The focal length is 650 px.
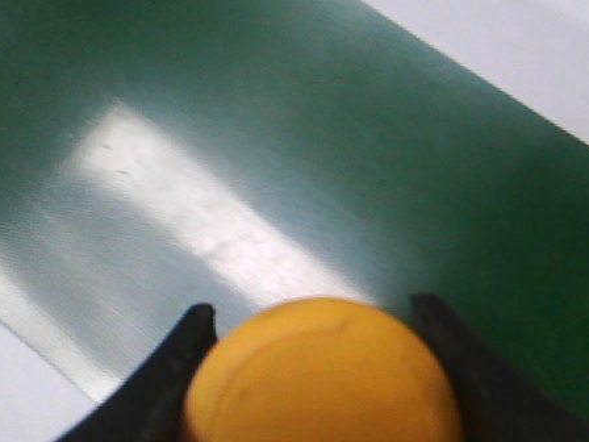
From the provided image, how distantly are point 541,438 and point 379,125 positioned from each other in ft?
0.46

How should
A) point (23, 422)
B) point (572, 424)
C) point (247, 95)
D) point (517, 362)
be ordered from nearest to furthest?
point (572, 424) < point (517, 362) < point (247, 95) < point (23, 422)

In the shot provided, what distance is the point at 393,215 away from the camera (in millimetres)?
195

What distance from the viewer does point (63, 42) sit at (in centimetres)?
21.6

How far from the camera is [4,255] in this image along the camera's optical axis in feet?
0.67

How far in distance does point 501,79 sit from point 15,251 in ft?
0.66

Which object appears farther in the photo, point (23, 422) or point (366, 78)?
point (23, 422)

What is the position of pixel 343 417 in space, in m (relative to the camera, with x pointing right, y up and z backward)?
(0.006, -0.025, -0.085)

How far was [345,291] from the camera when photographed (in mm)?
194

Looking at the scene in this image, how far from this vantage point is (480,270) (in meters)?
0.19

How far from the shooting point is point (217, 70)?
0.685 feet

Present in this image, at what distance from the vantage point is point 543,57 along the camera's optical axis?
0.894 ft

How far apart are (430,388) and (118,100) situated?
6.07 inches

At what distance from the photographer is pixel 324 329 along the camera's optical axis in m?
0.09

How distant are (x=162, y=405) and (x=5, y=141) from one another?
158 millimetres

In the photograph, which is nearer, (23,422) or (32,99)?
(32,99)

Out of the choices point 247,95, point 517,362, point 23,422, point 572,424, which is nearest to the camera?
point 572,424

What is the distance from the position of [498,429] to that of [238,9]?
0.17 m

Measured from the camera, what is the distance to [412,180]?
0.645 feet

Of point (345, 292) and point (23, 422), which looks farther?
point (23, 422)

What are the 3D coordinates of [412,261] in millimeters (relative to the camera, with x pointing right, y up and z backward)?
(35, -12, -193)

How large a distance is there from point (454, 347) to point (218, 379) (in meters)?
0.03

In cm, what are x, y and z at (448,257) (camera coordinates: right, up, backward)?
(4.6, -1.1, -19.2)
